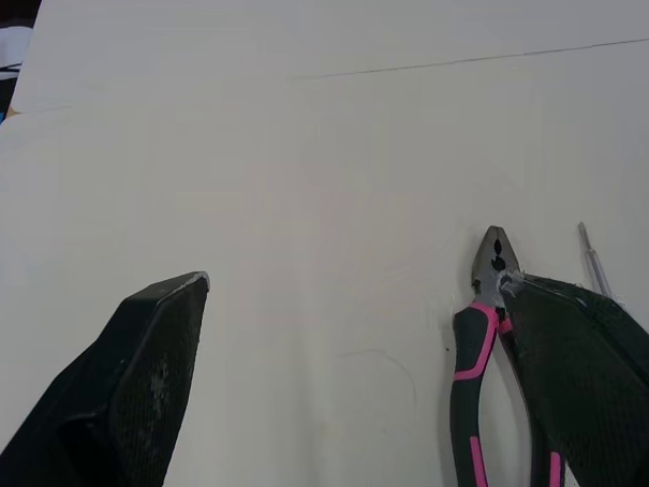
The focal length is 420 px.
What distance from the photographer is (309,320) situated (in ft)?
0.816

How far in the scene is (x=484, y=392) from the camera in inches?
8.85

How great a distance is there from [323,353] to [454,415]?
0.076 m

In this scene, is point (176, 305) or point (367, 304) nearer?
point (176, 305)

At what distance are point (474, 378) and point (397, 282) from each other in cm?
7.4

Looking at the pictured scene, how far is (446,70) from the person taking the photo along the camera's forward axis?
363 mm

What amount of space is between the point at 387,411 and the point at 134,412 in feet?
0.593

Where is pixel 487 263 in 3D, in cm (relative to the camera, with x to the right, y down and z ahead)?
(9.0, 1.1, 23.3)

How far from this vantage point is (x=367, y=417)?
0.219 metres

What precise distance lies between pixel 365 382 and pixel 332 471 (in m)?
0.047

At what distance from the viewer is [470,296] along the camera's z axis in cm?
24.5

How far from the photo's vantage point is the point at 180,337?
0.266ft

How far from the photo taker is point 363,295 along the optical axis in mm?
254

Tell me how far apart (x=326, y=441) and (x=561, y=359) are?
164 mm

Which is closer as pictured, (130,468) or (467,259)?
(130,468)

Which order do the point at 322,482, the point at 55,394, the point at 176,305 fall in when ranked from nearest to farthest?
the point at 55,394 → the point at 176,305 → the point at 322,482

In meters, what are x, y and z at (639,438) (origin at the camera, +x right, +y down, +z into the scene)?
(0.046, 0.028, 0.061)

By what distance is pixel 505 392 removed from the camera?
8.84 inches

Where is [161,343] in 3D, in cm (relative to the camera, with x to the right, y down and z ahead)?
(-2.8, 1.7, 7.1)

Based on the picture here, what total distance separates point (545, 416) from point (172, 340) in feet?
0.245

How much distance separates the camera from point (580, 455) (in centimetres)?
7.3

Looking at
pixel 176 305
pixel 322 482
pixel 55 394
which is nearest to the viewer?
pixel 55 394

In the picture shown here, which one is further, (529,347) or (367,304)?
(367,304)
